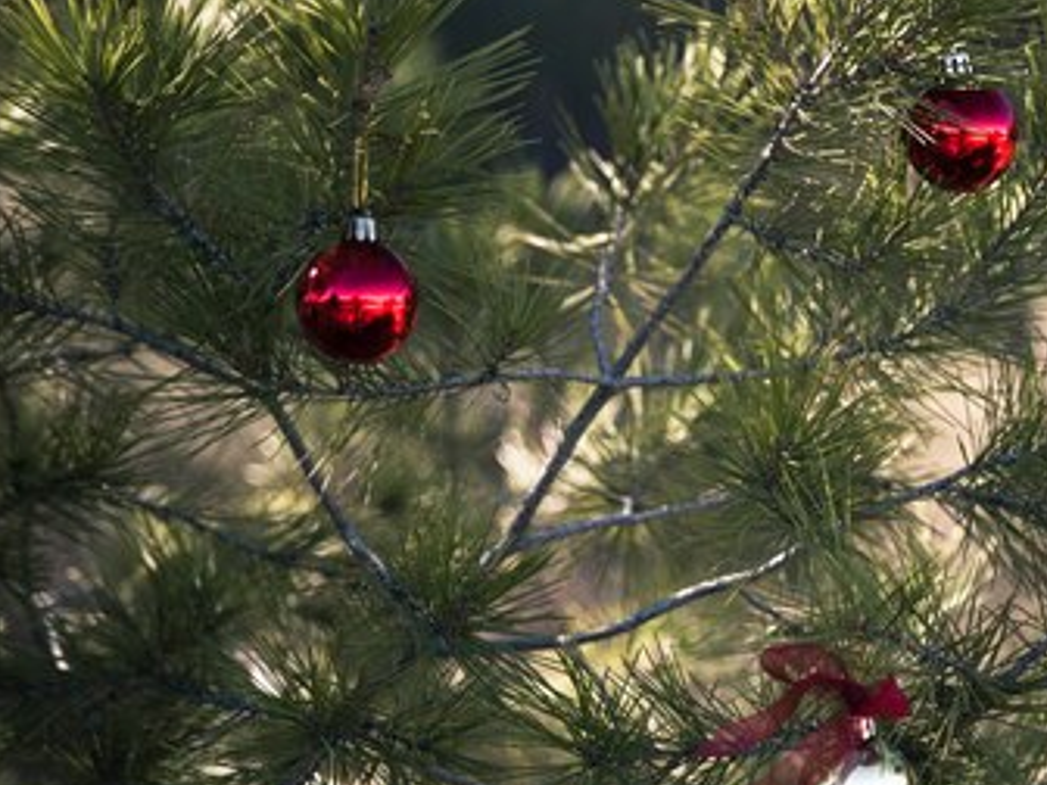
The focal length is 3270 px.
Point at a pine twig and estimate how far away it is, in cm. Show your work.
Location: (665, 303)
Edge pixels: (490, 559), (833, 54)
Size in pixels = sqrt((833 - 490)^2 + (559 - 54)^2) = 610 px
True size ≈ 29.1 cm
Distance from the camera = focal length * true size / size in pixels = 3270 * 29.1 / 610 = 156.0 cm
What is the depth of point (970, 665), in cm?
147.4
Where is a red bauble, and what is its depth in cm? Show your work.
Location: (356, 297)
Edge pixels: (356, 359), (359, 216)
Size in pixels = sqrt((359 - 356)^2 + (359 - 216)^2) = 143 px
True size ≈ 6.3 cm
Distance from the camera = focal length * true size / size in pixels = 3270 * 6.3 / 143 = 144.1 cm
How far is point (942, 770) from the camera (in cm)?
149.6
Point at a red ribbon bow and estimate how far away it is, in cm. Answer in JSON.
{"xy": [817, 739], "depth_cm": 144.7}
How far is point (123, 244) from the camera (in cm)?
151.5
